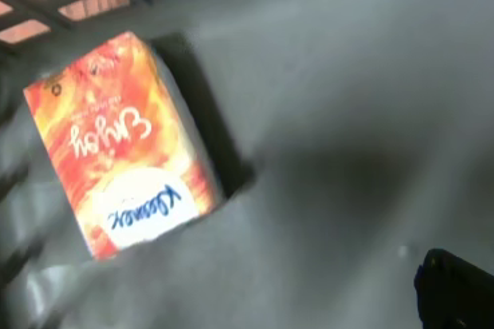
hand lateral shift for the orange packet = 24 millimetres left
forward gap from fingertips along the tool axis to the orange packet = 60 millimetres
